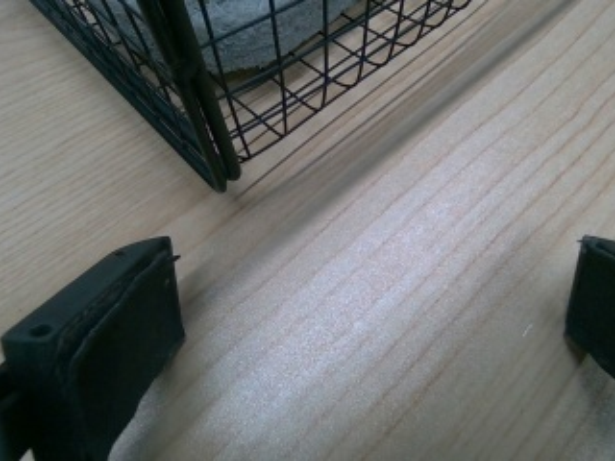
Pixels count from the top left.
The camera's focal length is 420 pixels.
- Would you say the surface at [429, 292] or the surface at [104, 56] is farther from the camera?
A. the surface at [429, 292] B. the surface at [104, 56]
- B
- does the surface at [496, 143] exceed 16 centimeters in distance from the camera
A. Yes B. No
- B
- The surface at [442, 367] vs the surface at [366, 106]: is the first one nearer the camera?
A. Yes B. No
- A
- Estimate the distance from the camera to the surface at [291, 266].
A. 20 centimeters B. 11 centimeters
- B
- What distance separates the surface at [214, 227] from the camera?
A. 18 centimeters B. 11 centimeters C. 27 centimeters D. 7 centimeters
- B
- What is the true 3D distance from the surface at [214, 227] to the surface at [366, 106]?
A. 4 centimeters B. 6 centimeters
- B
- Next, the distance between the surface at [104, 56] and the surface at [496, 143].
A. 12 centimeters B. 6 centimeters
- A
